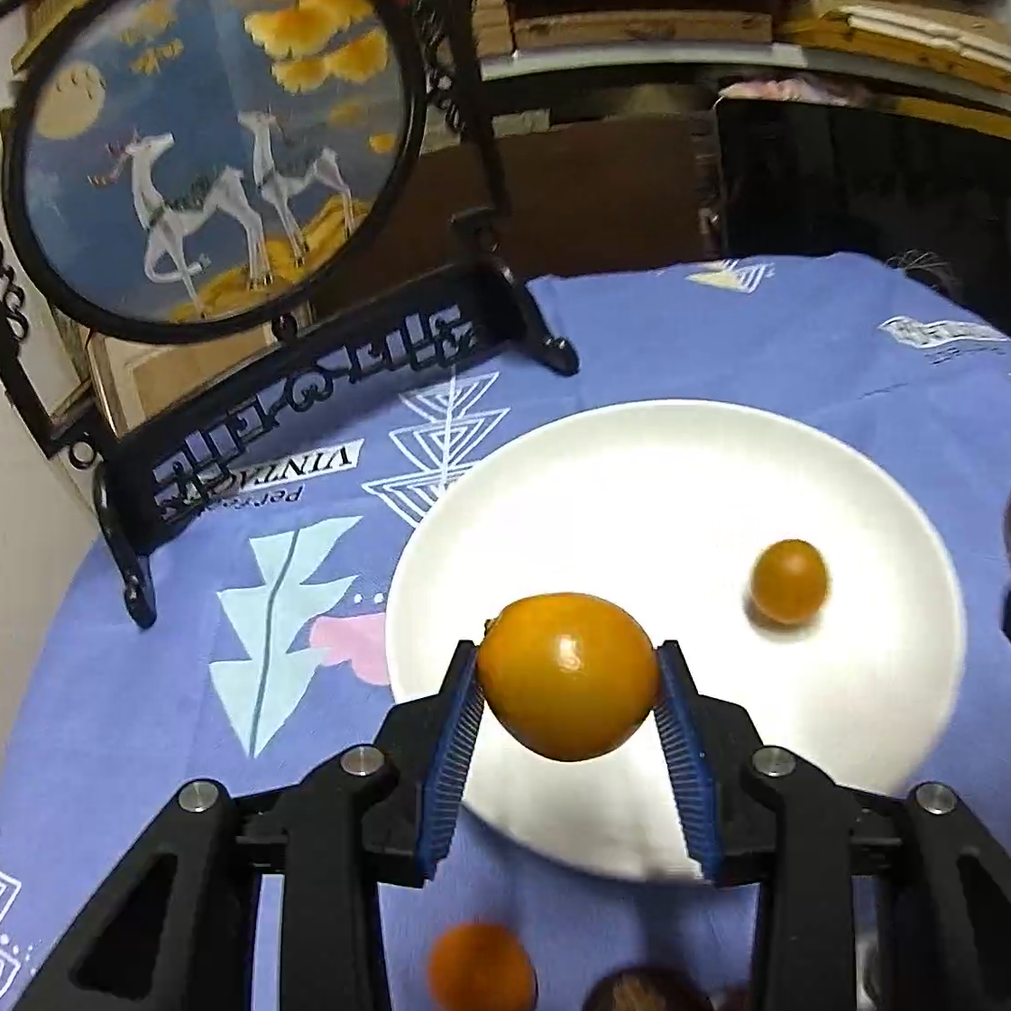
Q1. To push the black stand at (214,153) out of the shot without it ever being centred, should the camera turn left or right?
A1. right

Q2. If the camera faces along -z, as in OpenGL, which would have the larger z coordinate, the yellow-orange fruit at (567,674) or the small orange fruit at (791,582)?
A2. the yellow-orange fruit

